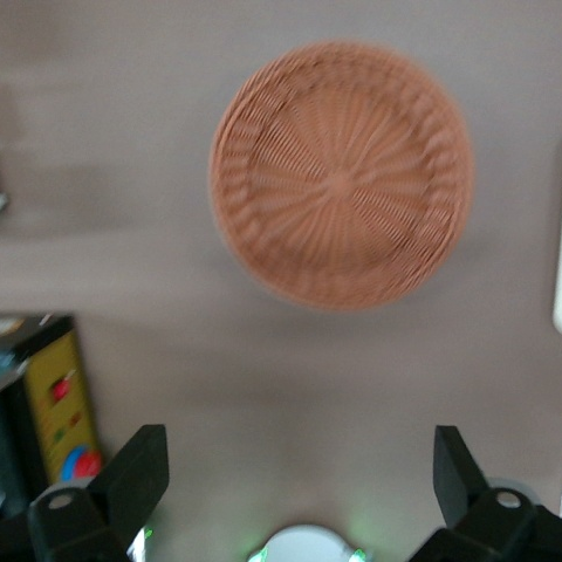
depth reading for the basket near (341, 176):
54.5 cm.
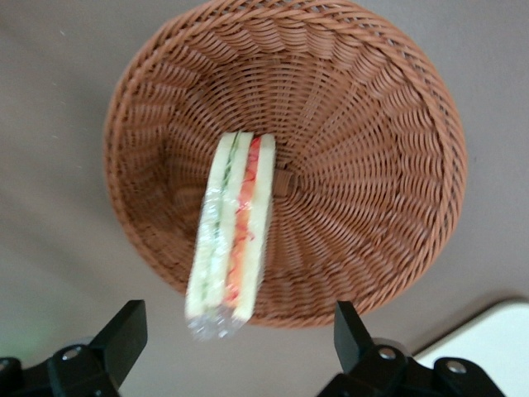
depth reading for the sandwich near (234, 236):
24.4 cm.
